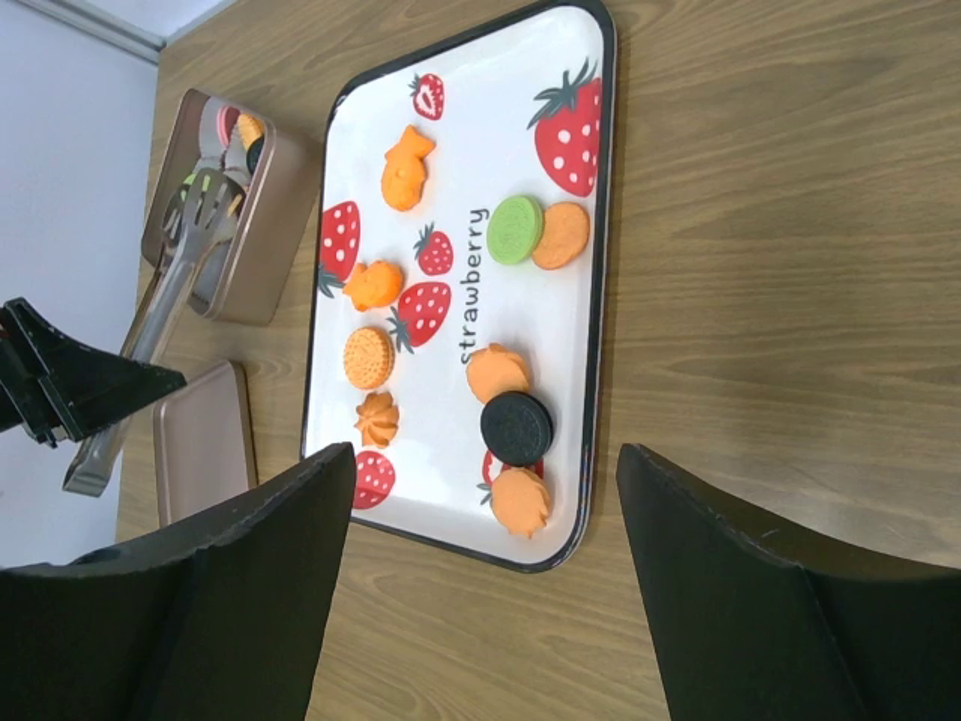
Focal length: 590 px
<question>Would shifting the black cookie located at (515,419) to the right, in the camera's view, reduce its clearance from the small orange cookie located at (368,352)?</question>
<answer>no</answer>
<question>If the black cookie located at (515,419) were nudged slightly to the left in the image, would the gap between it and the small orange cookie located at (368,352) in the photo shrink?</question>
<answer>yes</answer>
